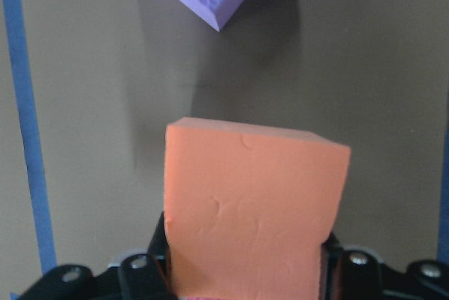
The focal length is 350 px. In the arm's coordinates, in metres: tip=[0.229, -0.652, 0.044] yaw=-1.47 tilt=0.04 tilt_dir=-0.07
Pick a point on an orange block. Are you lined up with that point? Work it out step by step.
Orange block: at (252, 194)
Where the gripper would land: (240, 227)
Gap right in the picture ≈ 0.003 m
Gap up in the picture ≈ 0.027 m
Picture right, in the arm's axes = (cos(yaw), sin(yaw)) = (cos(-1.47), sin(-1.47)) = (0.101, -0.995)
Picture up, in the arm's axes = (-sin(yaw), cos(yaw)) = (0.995, 0.101)
Move = gap right · picture right + gap up · picture up = 0.003 · (0.101, -0.995) + 0.027 · (0.995, 0.101) = (0.027, 0.000) m
New position = tip + move = (0.229, -0.652) + (0.027, 0.000) = (0.256, -0.652) m
Distance to move = √(0.027² + 0.000²) = 0.027 m
Lined up (within 0.02 m)? 0.027 ≥ 0.02, so no
